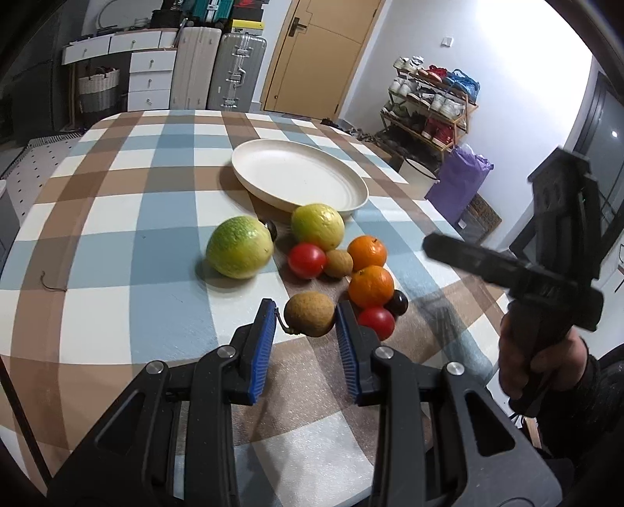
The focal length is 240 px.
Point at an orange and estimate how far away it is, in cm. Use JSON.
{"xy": [371, 288], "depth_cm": 19.0}
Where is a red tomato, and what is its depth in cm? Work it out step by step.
Location: (306, 259)
Edge pixels: (290, 252), (323, 269)
Span in pixels = sqrt((323 - 290)^2 + (269 - 252)^2) = 37 px
Real span: about 3.2 cm
Distance from the camera = focal length * real span / span in pixels = 240 * 3.2 / 37 = 20.8 cm
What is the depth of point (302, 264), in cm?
20.2
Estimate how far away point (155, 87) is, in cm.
122.8
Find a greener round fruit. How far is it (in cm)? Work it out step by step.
Location: (239, 247)
Edge pixels: (216, 270), (262, 224)
Span in pixels = sqrt((262 - 216)^2 + (270 - 224)^2) = 65 px
Real span: about 4.9 cm
Distance from the camera = focal length * real span / span in pixels = 240 * 4.9 / 65 = 18.1 cm
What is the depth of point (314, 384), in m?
0.149
